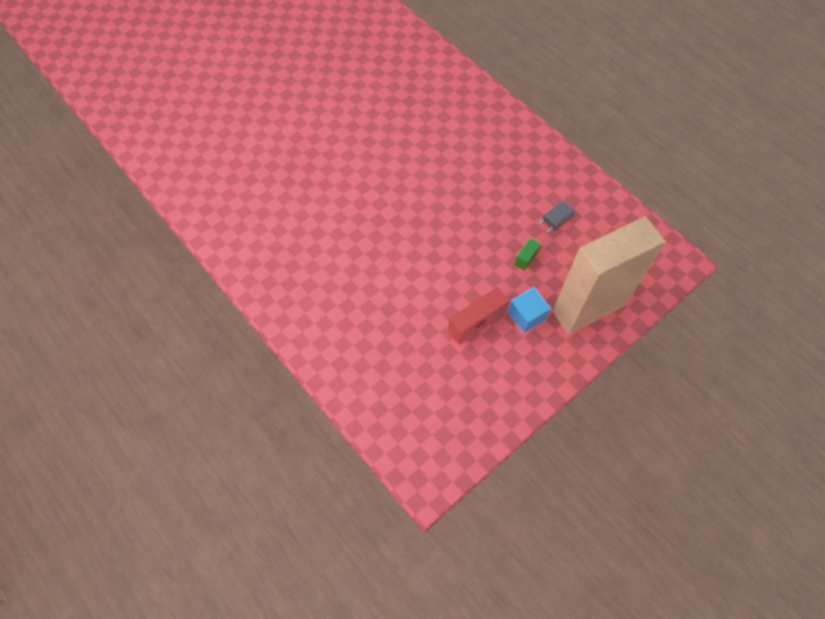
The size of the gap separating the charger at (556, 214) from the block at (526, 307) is 0.13 meters.
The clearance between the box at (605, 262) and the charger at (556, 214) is 0.12 meters.
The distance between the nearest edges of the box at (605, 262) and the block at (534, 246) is 0.08 meters.
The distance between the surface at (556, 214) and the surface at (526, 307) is 0.20 meters.
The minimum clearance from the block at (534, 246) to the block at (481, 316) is 0.07 meters.
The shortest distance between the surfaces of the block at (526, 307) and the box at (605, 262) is 0.02 meters.
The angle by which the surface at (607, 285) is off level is 90°.
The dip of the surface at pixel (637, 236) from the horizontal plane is 0°.
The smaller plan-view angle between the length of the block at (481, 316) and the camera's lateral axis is 35°.
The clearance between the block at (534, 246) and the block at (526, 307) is 0.05 meters.
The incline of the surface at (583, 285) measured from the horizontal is 90°.
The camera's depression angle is 65°.
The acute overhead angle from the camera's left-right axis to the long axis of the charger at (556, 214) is 41°.
